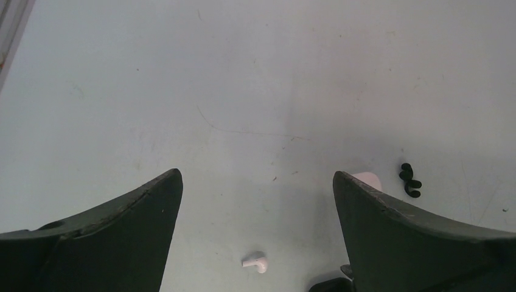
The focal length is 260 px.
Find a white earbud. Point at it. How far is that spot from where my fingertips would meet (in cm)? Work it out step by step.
Where the fingertips would meet: at (255, 177), depth ≈ 14.9 cm
White earbud: at (260, 261), depth ≈ 32.2 cm
Ahead = object depth - fingertip depth = 32.2 - 14.9 = 17.3 cm
Right of the fingertips ≈ 0.3 cm
Down from the fingertips ≈ 12.5 cm
Straight-line distance = √(ahead² + right² + down²) = √(17.3² + 0.3² + 12.5²) = 21.3 cm
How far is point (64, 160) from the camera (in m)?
0.310
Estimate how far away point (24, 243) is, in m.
0.051
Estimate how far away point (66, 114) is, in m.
0.322
